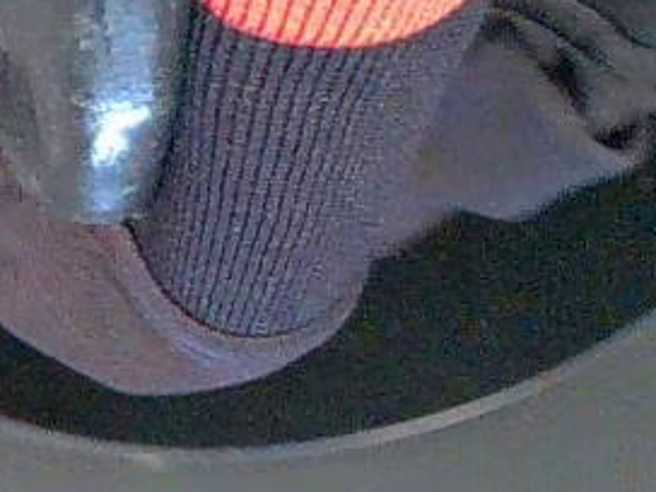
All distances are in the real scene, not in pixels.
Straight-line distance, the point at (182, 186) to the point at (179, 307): 0.02m.
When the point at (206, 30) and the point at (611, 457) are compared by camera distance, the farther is the point at (611, 457).
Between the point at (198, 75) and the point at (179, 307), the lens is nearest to the point at (198, 75).
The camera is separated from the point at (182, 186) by 0.07m.
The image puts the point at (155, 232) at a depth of 0.08m.
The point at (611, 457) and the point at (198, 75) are 0.39m apart.
